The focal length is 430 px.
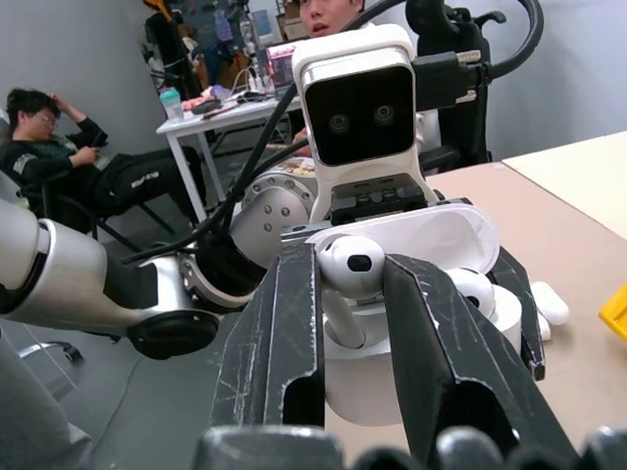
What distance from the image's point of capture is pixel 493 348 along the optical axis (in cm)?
6.5

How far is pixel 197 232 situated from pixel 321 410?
23.8cm

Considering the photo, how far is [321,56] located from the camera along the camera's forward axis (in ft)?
0.506

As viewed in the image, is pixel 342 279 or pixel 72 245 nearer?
pixel 342 279

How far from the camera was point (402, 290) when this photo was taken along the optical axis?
82 millimetres

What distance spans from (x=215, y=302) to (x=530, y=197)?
0.471m

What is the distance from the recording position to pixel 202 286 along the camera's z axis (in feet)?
0.992

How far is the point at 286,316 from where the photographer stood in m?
0.069

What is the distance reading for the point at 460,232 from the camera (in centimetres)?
12.6

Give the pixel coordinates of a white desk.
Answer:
(229, 117)

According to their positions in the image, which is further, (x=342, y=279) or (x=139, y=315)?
(x=139, y=315)

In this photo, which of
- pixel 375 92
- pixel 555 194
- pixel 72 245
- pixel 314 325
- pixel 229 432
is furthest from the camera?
pixel 555 194

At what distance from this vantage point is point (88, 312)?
10.46 inches

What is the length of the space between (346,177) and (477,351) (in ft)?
0.387

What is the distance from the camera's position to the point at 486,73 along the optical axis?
0.175 metres

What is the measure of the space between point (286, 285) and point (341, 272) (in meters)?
0.024

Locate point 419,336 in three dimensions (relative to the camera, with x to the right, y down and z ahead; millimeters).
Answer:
(17, 17, 70)

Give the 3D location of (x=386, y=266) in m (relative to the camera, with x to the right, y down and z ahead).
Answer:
(0.017, 0.007, 0.097)
